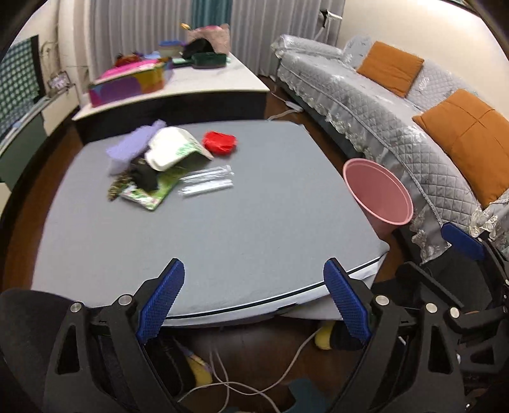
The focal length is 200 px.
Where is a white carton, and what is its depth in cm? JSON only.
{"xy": [169, 149], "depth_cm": 31.4}
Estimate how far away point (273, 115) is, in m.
1.253
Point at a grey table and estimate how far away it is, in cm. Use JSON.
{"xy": [223, 229], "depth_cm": 29.9}
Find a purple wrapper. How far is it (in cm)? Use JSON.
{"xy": [130, 148], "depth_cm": 32.7}
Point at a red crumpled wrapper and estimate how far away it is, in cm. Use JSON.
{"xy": [220, 143], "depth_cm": 40.1}
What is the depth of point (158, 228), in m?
0.285
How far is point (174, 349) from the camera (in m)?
0.276
